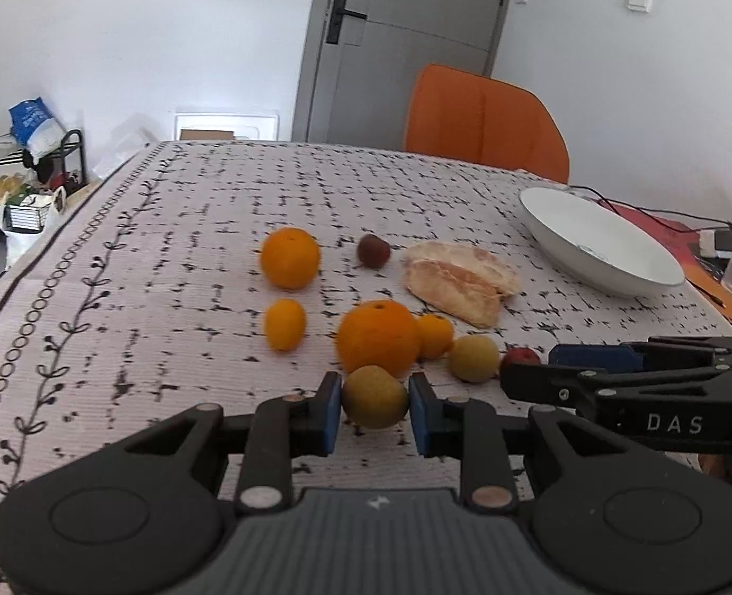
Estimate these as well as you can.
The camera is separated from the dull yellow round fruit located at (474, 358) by 19.5 cm.
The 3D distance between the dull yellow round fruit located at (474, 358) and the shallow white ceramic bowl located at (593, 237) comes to 32.2 cm.
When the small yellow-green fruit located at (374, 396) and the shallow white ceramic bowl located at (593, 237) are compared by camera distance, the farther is the shallow white ceramic bowl.
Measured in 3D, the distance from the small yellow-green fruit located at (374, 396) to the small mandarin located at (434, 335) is 8.1 cm.
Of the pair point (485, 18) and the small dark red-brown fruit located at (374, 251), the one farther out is point (485, 18).
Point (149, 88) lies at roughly 133.4 cm from the camera.
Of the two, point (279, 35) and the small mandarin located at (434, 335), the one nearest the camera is the small mandarin located at (434, 335).
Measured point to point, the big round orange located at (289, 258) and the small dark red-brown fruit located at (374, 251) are 6.9 cm apart.
